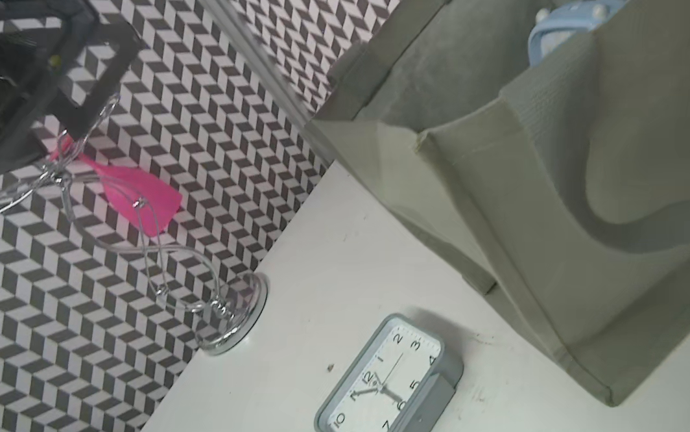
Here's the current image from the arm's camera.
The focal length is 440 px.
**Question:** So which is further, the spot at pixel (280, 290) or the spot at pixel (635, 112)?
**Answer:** spot at pixel (280, 290)

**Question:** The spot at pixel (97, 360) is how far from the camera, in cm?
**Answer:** 68.1

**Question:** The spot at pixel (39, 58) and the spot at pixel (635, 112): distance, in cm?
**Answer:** 27.5

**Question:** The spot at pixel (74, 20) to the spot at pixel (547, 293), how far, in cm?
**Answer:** 29.5

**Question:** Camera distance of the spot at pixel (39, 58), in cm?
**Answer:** 20.9

